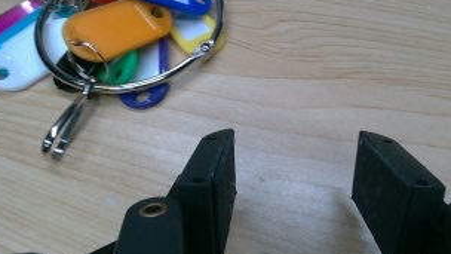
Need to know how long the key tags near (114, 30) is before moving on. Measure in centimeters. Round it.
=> The estimate for the length of the key tags near (114, 30) is 5 centimeters.
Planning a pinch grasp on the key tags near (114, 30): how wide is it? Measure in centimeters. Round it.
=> The width of the key tags near (114, 30) is 2 centimeters.
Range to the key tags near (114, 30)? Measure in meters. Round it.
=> The key tags near (114, 30) sits 0.13 meters from the camera.
